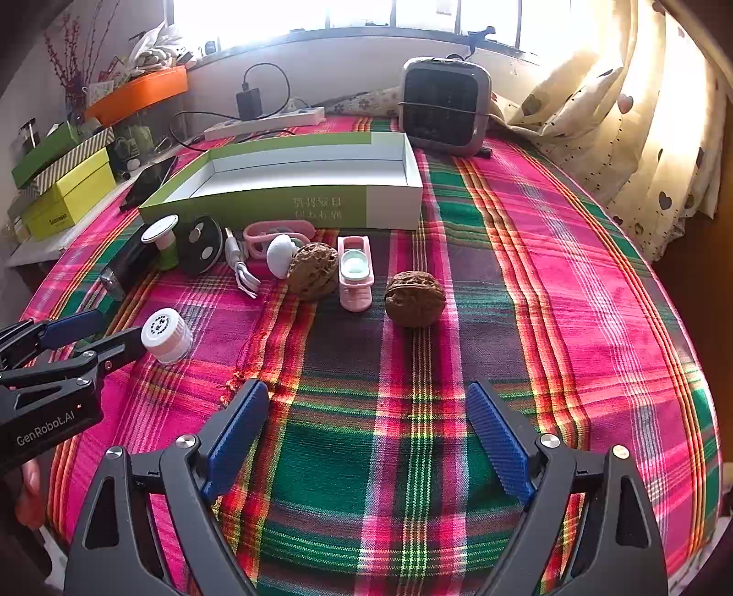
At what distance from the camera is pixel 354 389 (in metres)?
0.12

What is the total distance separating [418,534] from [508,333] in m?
0.11

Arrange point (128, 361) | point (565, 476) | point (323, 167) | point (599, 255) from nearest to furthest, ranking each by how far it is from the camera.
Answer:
point (565, 476)
point (128, 361)
point (599, 255)
point (323, 167)

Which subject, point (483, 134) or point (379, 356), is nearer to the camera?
point (379, 356)

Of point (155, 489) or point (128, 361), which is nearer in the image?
point (155, 489)

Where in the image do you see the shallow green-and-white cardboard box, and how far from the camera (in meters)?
(321, 209), 0.187 meters

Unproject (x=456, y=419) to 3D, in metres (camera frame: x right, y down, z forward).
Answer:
(0.040, 0.048, 0.111)

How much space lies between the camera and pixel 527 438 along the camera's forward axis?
0.07m

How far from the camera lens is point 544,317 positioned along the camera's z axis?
14.6 centimetres

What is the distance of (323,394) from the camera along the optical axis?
0.12 metres

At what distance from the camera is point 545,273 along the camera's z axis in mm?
172

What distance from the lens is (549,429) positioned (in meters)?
0.10

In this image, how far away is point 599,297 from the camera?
0.16 meters

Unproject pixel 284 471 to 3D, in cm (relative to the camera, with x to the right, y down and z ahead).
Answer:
(-3.2, 6.5, 9.6)

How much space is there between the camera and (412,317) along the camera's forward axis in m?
0.13

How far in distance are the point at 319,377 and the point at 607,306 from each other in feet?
0.67

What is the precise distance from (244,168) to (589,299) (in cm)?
38.2

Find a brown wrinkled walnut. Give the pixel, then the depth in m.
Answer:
[415, 299], 0.131 m

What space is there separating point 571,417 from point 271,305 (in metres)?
0.17
